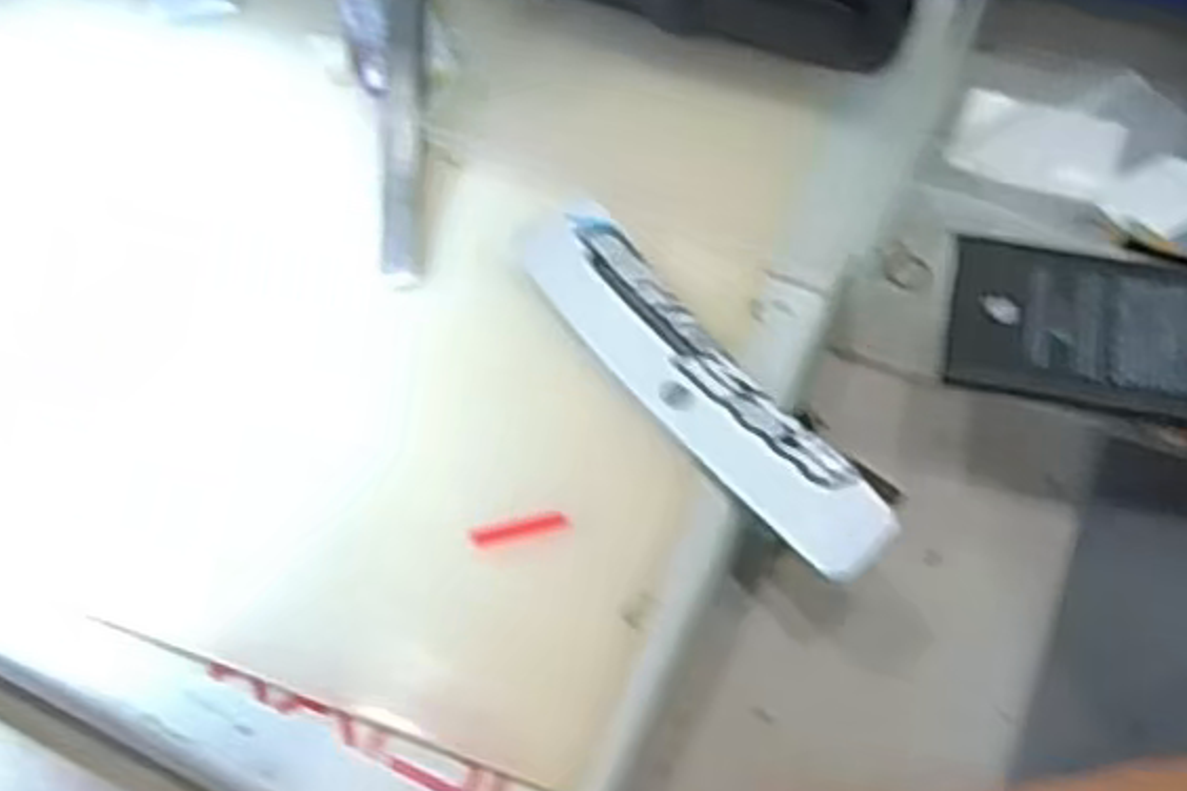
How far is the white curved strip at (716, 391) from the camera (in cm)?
26.2
